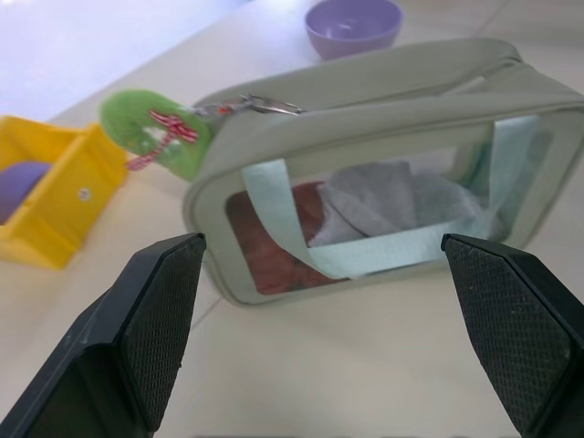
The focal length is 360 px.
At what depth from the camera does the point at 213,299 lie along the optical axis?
0.307 metres

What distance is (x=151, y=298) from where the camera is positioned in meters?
0.068

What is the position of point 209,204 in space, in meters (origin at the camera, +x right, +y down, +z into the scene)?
(-0.048, -0.009, 0.208)

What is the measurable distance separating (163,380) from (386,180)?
0.230 m

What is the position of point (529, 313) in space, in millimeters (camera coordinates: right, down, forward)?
(44, 18, 67)

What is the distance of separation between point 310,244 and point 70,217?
24.4cm

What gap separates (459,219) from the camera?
25.6cm

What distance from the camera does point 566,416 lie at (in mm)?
60

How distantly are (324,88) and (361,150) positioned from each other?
5.7 cm

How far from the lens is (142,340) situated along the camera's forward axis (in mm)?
64

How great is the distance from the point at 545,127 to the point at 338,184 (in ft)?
0.439

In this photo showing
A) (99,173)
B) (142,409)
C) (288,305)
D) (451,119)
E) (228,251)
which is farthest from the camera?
(99,173)

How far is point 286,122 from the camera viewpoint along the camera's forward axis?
200 mm

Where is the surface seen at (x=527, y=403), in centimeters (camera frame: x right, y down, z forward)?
(4.4, 3.5, 6.7)

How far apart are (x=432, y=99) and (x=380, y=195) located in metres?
0.084

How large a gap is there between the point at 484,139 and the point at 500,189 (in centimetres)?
4.8

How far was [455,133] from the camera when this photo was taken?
19.9 centimetres

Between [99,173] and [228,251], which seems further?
[99,173]

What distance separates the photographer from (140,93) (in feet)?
0.681

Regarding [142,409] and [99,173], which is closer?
[142,409]

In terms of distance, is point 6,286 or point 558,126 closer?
point 558,126

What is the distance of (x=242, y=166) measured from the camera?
0.642ft

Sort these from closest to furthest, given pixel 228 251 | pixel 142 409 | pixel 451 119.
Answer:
1. pixel 142 409
2. pixel 451 119
3. pixel 228 251
